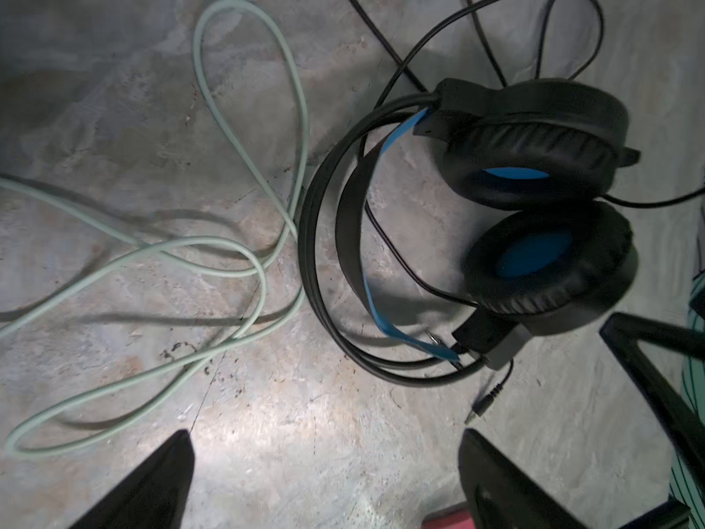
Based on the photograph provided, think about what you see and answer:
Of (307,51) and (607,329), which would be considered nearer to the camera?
(607,329)

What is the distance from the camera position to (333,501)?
232 millimetres

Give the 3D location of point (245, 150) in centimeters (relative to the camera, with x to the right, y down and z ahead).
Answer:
(-6.9, -6.8, 18.6)

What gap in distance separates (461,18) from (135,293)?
1.014 feet

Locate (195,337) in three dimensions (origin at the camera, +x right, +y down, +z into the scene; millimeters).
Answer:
(-101, 43, 179)

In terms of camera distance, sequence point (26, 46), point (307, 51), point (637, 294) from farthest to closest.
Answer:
point (637, 294) → point (307, 51) → point (26, 46)

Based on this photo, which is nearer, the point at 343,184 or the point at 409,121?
the point at 409,121

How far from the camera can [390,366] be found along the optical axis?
0.231m

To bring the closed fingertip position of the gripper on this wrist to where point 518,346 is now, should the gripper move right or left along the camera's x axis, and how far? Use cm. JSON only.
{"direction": "right", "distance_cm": 12.5}

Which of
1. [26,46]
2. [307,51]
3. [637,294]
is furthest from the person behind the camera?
[637,294]

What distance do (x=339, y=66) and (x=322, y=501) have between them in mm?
304

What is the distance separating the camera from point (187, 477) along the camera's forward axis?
0.309 feet

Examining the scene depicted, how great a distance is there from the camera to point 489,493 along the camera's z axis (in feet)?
0.240

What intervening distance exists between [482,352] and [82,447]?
25.4 centimetres

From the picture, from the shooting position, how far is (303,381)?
0.214 meters

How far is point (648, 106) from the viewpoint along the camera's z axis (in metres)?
0.378

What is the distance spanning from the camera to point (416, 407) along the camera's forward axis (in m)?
0.261

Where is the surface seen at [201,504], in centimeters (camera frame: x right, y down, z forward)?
(-10.2, 15.1, 18.7)

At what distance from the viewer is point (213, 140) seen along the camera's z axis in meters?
0.178

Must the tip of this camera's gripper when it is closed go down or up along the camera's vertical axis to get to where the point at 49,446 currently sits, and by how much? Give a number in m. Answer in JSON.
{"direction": "down", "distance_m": 0.043}

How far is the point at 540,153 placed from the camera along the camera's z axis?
0.183m

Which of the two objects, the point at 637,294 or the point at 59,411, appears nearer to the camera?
the point at 59,411

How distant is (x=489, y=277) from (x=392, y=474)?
0.572 feet

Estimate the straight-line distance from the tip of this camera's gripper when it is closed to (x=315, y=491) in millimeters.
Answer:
173

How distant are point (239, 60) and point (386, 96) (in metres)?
0.105

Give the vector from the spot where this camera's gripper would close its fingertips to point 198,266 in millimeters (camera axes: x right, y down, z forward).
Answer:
(-84, -52, 80)

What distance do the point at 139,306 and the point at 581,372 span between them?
0.441 m
